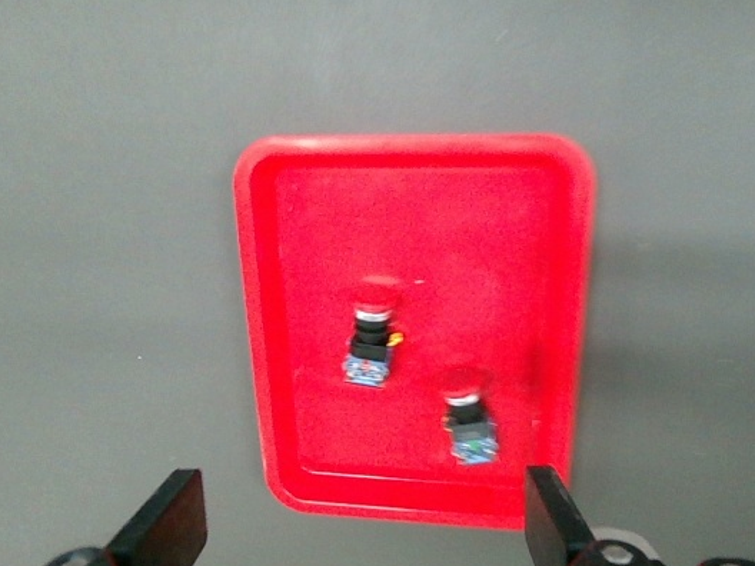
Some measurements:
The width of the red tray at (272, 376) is 0.270 metres.
